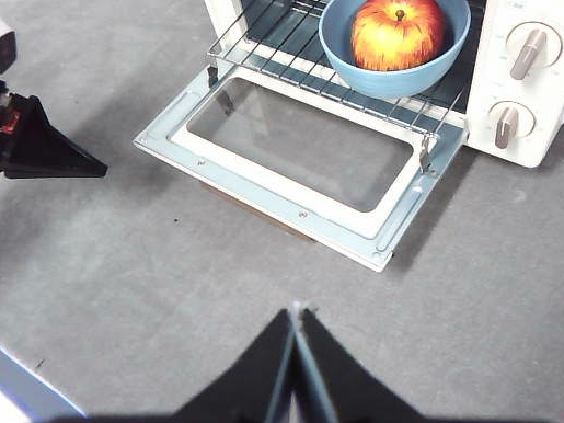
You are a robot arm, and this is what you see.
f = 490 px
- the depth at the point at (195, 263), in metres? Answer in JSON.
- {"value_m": 0.475}
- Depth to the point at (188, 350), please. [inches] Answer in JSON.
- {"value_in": 16.9}
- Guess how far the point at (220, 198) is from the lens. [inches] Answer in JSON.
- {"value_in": 20.1}
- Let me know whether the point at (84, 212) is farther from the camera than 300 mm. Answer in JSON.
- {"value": true}
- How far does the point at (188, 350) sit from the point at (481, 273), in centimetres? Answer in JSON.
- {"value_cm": 26.1}
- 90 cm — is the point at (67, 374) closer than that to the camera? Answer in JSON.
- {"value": true}
